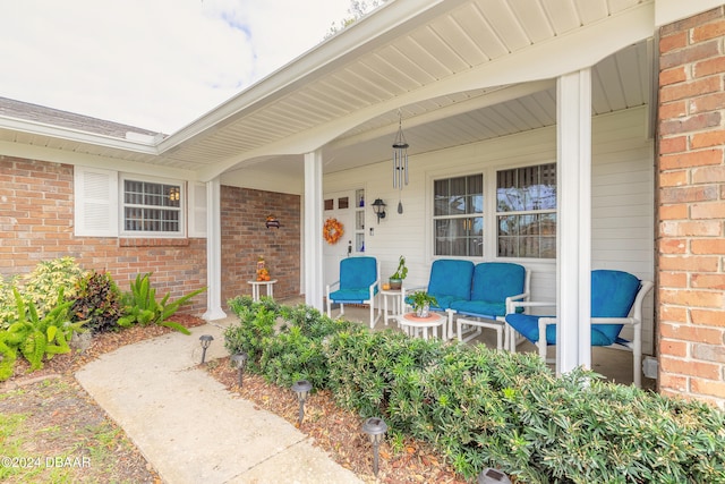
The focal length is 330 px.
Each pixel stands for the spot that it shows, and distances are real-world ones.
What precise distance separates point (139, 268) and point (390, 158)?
14.2 ft

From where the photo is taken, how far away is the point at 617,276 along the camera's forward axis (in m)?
2.94

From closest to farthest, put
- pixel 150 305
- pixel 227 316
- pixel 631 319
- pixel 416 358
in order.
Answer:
pixel 416 358 → pixel 631 319 → pixel 150 305 → pixel 227 316

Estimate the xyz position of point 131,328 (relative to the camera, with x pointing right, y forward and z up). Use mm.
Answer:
(-2996, 4262, -1119)

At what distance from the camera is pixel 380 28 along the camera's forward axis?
6.81 feet

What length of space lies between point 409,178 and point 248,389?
13.1 feet

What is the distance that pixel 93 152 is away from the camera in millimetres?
4480

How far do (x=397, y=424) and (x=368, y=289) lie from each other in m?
3.26

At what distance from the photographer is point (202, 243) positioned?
571 cm

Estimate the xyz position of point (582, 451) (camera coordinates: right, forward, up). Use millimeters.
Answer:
(802, 1194, -763)

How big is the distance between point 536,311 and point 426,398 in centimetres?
324

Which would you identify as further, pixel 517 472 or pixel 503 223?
pixel 503 223

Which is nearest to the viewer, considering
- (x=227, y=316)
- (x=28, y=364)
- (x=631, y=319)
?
(x=631, y=319)

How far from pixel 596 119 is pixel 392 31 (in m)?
2.96

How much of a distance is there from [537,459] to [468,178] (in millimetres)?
4089

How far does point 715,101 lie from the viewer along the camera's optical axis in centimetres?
157

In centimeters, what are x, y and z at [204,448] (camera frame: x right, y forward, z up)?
(-93, 193, -121)

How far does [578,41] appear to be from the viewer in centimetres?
207

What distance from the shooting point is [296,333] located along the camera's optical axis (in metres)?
2.54

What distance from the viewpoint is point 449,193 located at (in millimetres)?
5117

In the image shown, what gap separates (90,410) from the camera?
96.3 inches

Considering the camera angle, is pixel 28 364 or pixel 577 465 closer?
pixel 577 465

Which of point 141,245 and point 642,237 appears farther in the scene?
point 141,245
